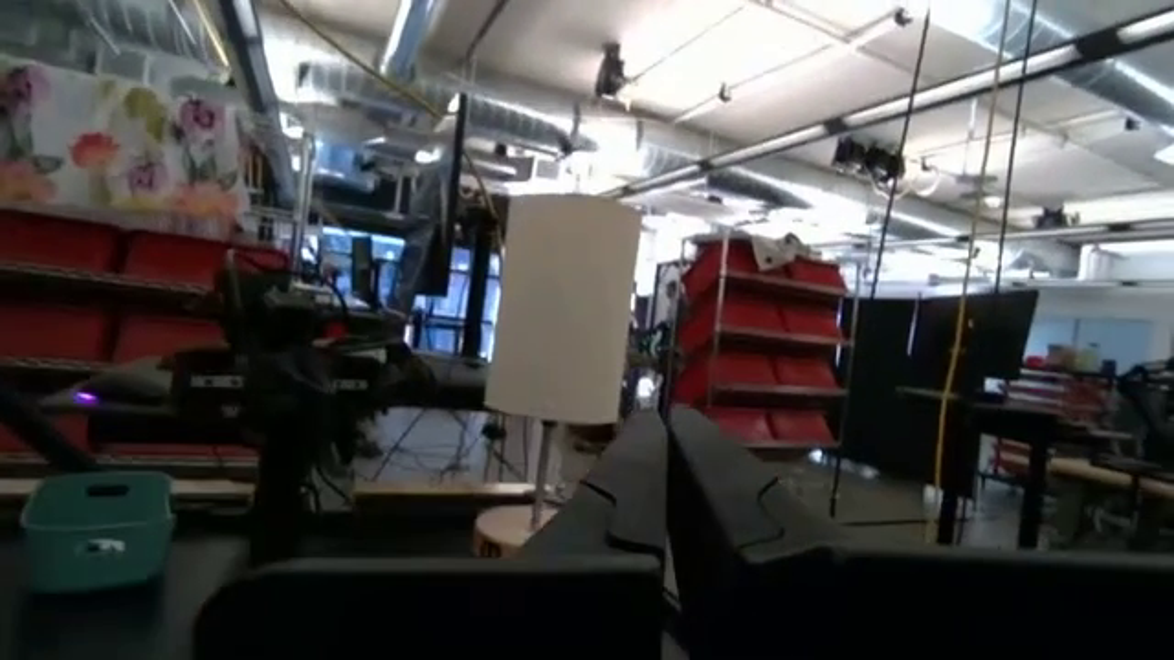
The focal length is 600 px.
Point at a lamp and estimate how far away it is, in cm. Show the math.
Position in the image: (573, 239)
Endpoints: (488, 369), (621, 386)
Size in the image = sqrt((621 - 488)**2 + (386 - 369)**2) = 134 px
Real size ~ 15.5 cm
Distance = focal length * real size / size in the image = 600 * 15.5 / 134 = 69.4 cm
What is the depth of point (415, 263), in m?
1.188
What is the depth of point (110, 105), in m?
2.010
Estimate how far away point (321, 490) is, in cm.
73.1
